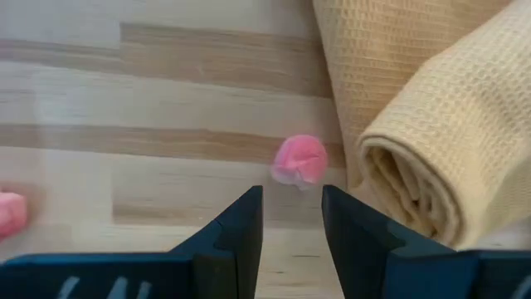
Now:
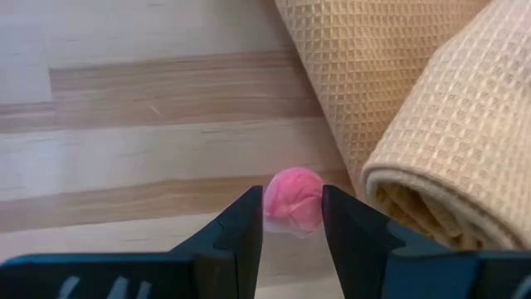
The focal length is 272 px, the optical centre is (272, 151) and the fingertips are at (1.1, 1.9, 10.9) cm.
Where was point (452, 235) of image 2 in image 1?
[414, 198]
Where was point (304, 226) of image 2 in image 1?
[307, 178]
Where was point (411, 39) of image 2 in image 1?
[410, 48]
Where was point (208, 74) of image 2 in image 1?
[246, 48]
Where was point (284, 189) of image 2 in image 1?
[293, 149]
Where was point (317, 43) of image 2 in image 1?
[339, 40]
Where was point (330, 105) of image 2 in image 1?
[340, 89]
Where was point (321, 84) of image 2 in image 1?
[336, 72]
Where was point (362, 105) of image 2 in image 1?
[365, 94]
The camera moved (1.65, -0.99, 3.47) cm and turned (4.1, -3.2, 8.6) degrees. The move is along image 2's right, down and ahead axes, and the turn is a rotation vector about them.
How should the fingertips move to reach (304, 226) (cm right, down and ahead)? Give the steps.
Same point in image 1: (307, 178)
Lens distortion: small
With the camera's turn undone = (307, 178) rotated by (-4.1, 3.2, -8.6) degrees = (328, 191)
Shift in y = 191 - 226 = -35 px
Pixels from centre = 191 - 151 = 40 px
Depth = (focal length * move down - pixels from centre * move ahead) / shift = (272 * (-0.99) - 40 * 3.47) / (-35) = (-269.28 - 138.8) / (-35) = -408.08 / (-35) = 11.7 cm
Right of the camera = (x - centre x) * depth / focal length = (304 - 272) * 11.7 / 272 = 1.4 cm
Down from the camera = (y - centre y) * depth / focal length = (226 - 151) * 11.7 / 272 = 3.2 cm
Offset = (right, down, depth) - fingertips = (1.4, 3.2, 11.7) - (1.1, 1.9, 10.9) = (0.3, 1.3, 0.8) cm
Would closing now pinch that exact spot? maybe
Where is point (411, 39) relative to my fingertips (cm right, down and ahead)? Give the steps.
Same point in image 1: (410, 48)
Lens distortion: small
With the camera's turn undone = (410, 48) rotated by (-4.1, 3.2, -8.6) degrees = (410, 47)
Shift in y = 47 - 39 = 8 px, too small to triangulate
Depth by eye ≈ 12.1 cm
Right of the camera ≈ 6.3 cm
Down from the camera ≈ -5.1 cm
Offset = (right, down, depth) - fingertips = (6.3, -5.1, 12.1) - (1.1, 1.9, 10.9) = (5.2, -7.0, 1.2) cm
Would closing now pinch that exact spot? no
